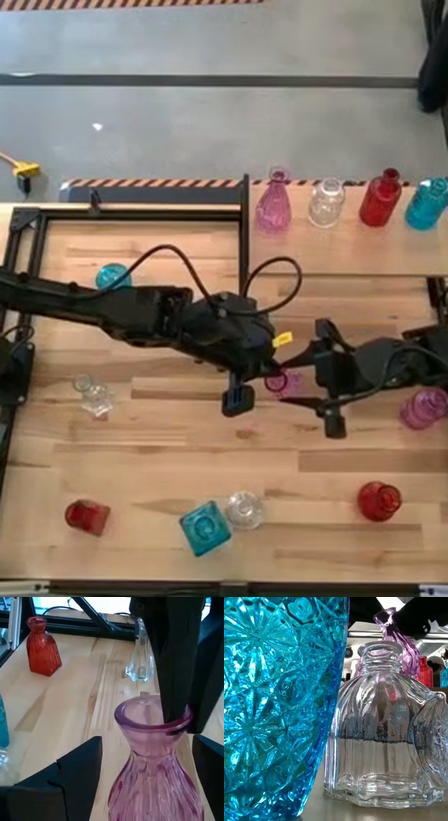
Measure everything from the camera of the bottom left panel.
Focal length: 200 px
The TCP must translate sideways to align with the pink fluted vase near column 153, row 755, by 0.1 centimetres right.
